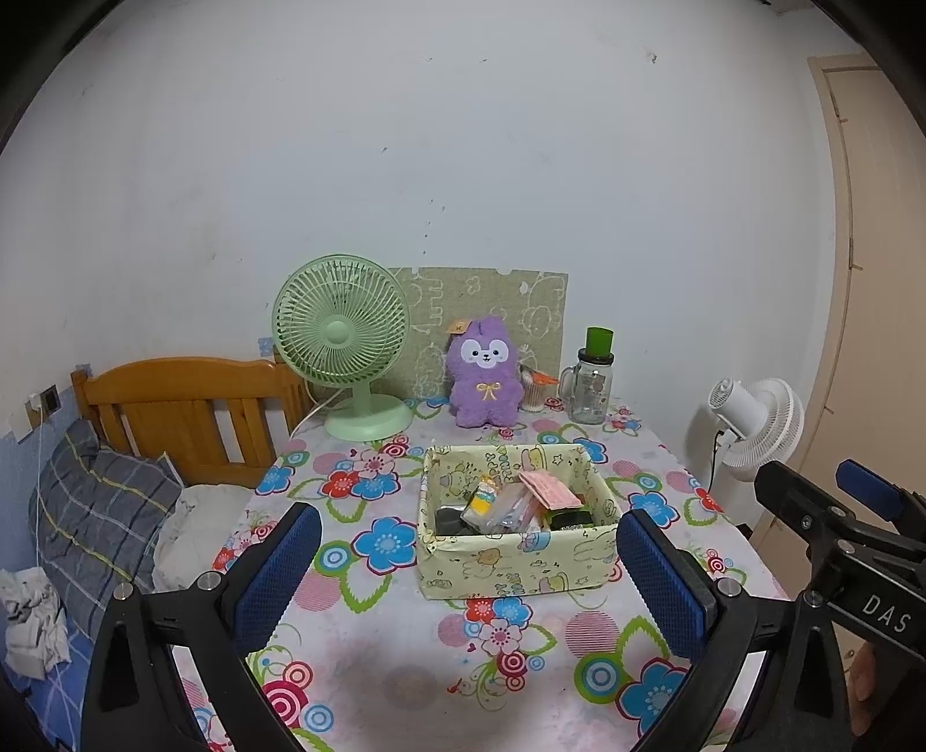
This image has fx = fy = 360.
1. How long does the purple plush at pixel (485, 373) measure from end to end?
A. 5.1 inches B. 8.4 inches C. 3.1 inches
B
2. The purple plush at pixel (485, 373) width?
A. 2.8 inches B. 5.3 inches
B
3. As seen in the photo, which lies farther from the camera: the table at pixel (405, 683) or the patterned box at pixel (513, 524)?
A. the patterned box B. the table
A
